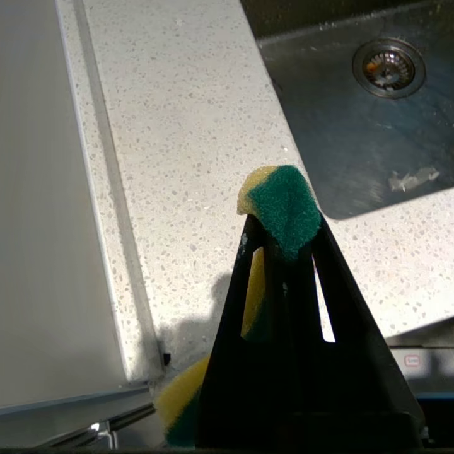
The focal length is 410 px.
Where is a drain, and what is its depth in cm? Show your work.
Location: (388, 62)
Opposite edges: (352, 68), (424, 68)
Size in pixels = 424 - 352 = 72 px
Actual size ~ 12.1 cm
Depth = focal length * actual size / size in pixels = 410 * 12.1 / 72 = 68.9 cm
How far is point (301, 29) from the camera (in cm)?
68.0
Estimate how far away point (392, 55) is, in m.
0.68
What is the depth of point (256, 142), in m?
0.38
